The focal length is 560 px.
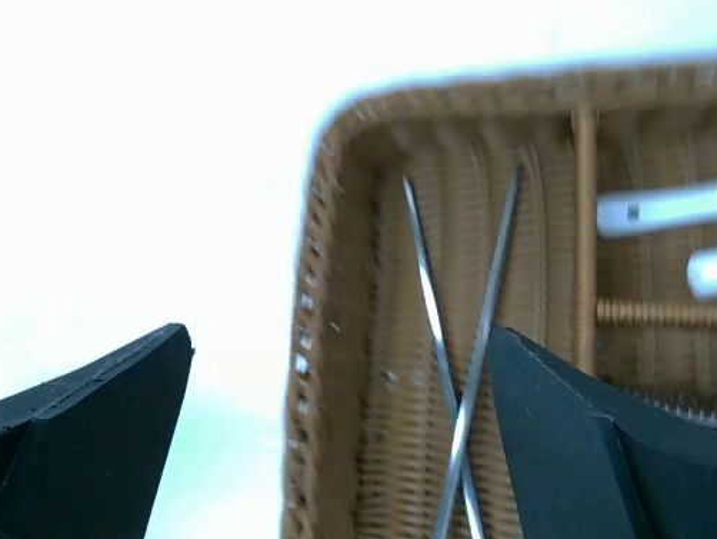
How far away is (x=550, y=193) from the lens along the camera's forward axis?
28.8 centimetres

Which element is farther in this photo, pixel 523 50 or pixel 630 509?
pixel 523 50

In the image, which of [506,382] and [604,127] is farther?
[604,127]

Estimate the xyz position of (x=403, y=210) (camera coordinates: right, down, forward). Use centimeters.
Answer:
(2.5, -3.2, 30.9)

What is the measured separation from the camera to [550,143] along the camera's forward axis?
284 mm

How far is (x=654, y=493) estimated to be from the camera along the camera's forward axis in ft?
0.219

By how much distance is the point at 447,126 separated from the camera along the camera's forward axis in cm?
27.3

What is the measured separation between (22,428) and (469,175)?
258 mm

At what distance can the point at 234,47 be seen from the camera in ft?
1.222

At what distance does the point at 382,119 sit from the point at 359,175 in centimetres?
3.6

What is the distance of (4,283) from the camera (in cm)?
40.9

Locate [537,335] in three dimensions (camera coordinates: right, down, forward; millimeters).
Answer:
(90, 33, 282)

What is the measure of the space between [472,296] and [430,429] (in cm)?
7.3

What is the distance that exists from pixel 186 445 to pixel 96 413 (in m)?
0.266

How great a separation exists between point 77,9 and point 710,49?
42.9 cm

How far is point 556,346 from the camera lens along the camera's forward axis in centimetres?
27.8

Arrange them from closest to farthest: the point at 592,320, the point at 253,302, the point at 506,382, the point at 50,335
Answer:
the point at 506,382
the point at 592,320
the point at 253,302
the point at 50,335

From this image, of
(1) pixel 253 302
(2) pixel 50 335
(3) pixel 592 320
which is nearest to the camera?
(3) pixel 592 320

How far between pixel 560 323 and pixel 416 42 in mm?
183

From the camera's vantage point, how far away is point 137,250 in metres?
0.375

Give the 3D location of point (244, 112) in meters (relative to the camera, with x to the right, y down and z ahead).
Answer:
(-0.074, -0.102, 0.363)

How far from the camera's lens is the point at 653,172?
0.900 feet

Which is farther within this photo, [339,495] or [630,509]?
[339,495]
